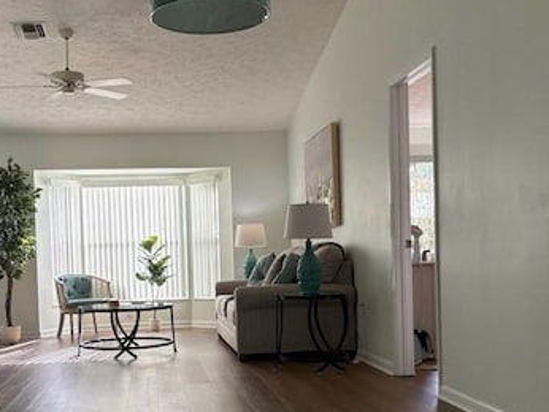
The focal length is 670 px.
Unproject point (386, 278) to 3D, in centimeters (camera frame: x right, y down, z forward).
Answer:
(83, 55, 516)

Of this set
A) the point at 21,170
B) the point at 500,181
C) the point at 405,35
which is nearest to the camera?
the point at 500,181

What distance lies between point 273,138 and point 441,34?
5.13 m

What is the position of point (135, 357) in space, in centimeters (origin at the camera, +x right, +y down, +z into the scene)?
(-133, 145, 628)

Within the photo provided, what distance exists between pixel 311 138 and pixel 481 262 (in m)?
3.99

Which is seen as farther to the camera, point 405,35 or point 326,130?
point 326,130

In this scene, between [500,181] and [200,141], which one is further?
[200,141]

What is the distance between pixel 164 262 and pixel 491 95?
21.1 ft

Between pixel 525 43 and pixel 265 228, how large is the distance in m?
6.01

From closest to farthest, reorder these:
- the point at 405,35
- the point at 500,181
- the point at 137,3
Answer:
the point at 500,181 → the point at 405,35 → the point at 137,3

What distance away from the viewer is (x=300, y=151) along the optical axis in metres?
8.30

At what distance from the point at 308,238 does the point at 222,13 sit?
2.42 meters

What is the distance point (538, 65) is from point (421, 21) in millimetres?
1511

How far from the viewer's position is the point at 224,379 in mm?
4959

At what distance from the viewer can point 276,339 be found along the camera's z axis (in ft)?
19.2

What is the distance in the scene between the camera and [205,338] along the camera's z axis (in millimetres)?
7927

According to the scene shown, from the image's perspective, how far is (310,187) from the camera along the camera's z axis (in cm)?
762

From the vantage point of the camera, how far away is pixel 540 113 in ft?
10.5

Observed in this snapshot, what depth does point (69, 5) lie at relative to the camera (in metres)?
5.87

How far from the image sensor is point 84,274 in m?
9.01

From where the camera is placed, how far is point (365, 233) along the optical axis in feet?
18.7

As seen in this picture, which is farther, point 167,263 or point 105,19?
point 167,263

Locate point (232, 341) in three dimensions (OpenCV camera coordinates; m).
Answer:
(-0.40, 1.30, 6.36)
